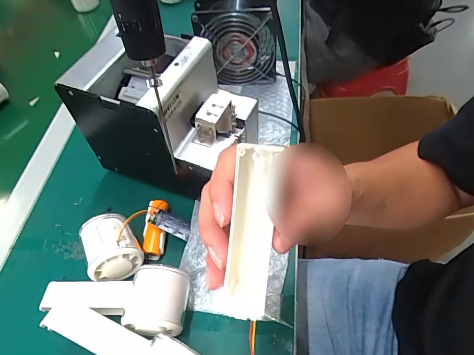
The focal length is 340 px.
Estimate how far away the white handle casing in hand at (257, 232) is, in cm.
20.7
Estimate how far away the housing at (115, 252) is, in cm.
37.9
